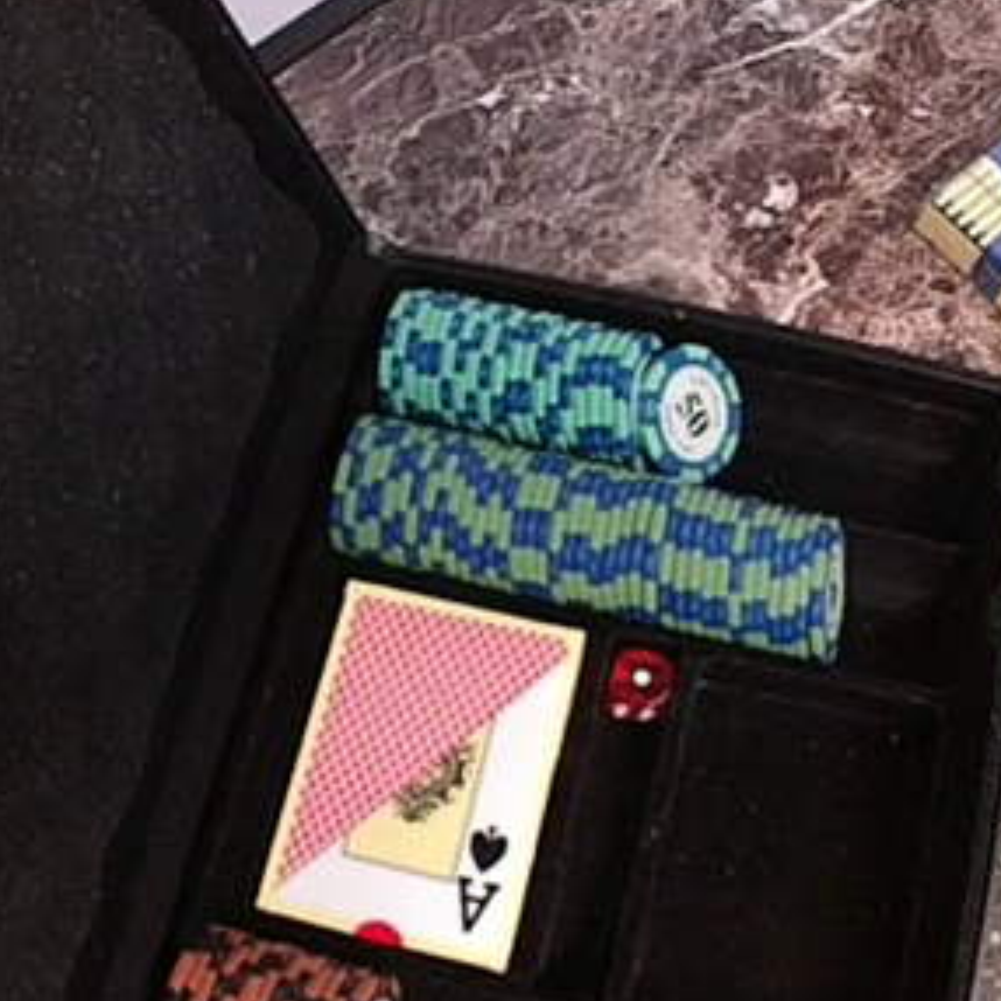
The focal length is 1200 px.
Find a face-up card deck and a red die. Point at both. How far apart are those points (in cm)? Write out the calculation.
Face-up card deck: at (439, 708), depth ≈ 30.6 cm
Red die: at (642, 677), depth ≈ 31.3 cm
Offset across the image ≈ 5.4 cm
Depth offset = 31.3 − 30.6 = 0.7 cm
Distance = √(offset across the image² + depth offset²) = √(5.4² + 0.7²) = 5.4 cm
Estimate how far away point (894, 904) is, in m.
0.293
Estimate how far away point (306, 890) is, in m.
0.289
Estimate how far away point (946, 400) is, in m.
0.337
